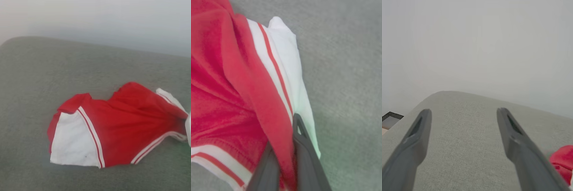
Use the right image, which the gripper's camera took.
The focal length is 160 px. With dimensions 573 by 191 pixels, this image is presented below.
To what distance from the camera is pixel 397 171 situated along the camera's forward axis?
0.07 meters

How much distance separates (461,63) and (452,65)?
0.04 meters

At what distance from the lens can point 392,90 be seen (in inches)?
32.73

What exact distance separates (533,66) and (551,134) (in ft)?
0.95

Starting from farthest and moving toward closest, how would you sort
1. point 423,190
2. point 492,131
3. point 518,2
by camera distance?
point 518,2
point 492,131
point 423,190

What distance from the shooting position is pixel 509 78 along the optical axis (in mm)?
660

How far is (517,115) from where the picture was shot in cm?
47.8

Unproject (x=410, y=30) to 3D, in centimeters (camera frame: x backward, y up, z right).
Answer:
(-66.4, 27.3, -28.3)

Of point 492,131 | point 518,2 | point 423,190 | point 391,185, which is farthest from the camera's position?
point 518,2

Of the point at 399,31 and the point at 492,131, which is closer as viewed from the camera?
the point at 492,131

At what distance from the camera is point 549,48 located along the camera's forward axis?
589 mm

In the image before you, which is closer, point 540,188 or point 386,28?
point 540,188

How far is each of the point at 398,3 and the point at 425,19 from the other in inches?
5.17

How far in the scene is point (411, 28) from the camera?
66.0 cm

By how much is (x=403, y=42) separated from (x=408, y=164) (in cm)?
73.9

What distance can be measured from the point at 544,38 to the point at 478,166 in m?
0.48

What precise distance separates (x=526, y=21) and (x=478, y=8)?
0.559 ft

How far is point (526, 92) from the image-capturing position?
2.206 ft

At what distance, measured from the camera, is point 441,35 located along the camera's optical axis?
644 mm

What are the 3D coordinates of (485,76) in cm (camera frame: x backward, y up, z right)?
(-67.7, 7.8, 3.2)

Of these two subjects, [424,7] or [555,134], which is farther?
[424,7]

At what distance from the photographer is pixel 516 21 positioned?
22.34 inches

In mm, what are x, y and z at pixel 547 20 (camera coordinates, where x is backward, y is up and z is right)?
(-551, 248, 232)
